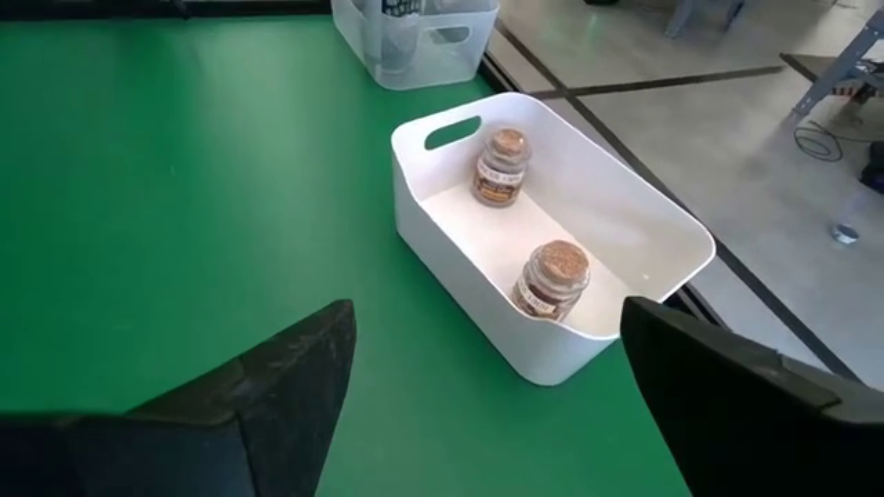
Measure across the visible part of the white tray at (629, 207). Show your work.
True size ≈ 15.3 cm
Edge pixels: (445, 287), (605, 151)
Size in pixels = √((605 - 445)² + (287 - 151)²) = 210 px
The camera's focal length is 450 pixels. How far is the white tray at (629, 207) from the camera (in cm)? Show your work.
Distance from the camera = focal length · true size / size in pixels = 450 · 15.3 / 210 = 32.8 cm
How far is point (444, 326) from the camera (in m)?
0.31
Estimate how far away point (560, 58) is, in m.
2.52
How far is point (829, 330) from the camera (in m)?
1.52
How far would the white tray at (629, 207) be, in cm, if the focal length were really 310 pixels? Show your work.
Distance from the camera = focal length · true size / size in pixels = 310 · 15.3 / 210 = 22.6 cm
